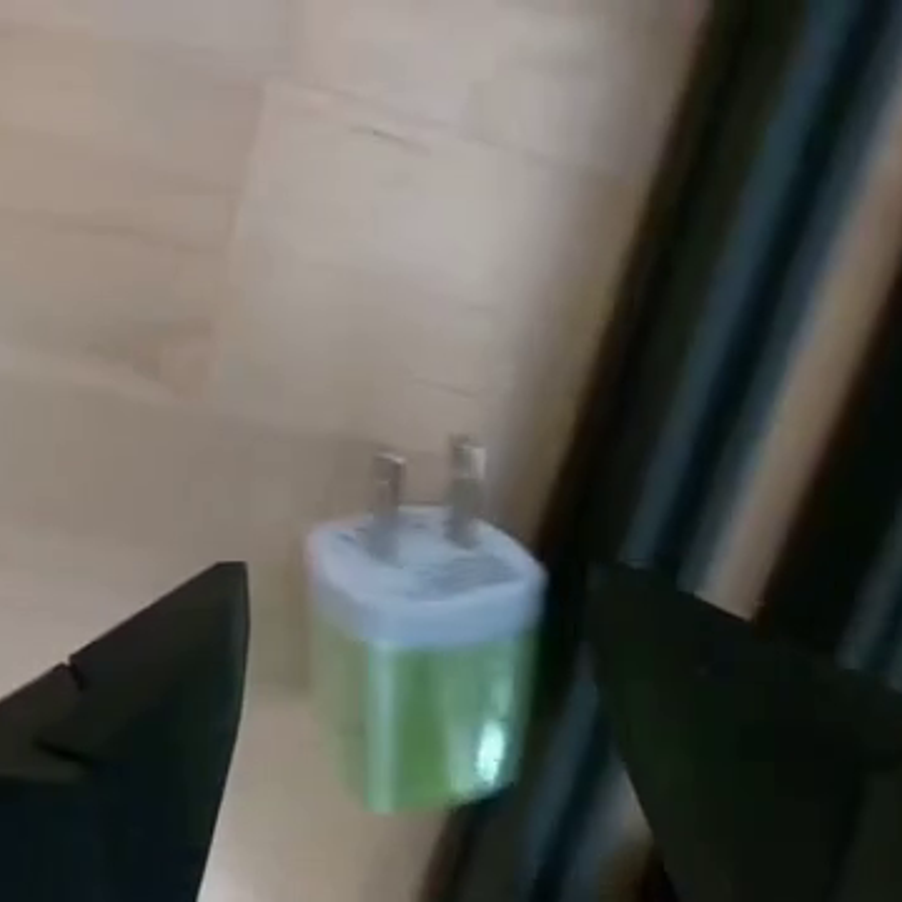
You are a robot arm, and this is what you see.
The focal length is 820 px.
Prompt: You're looking through the wrist camera. How would you move to aim straight at the black frame rail @ (x=720, y=357)?
A. left: 0.04 m; up: 0.03 m B. left: 0.04 m; down: 0.03 m C. right: 0.04 m; down: 0.03 m D. right: 0.04 m; up: 0.03 m
Response: D. right: 0.04 m; up: 0.03 m

Prompt: How far must the end effector move forward until its tips are level with the black frame rail @ (x=720, y=357)? Answer in metres. Round it.
Response: 0.02 m

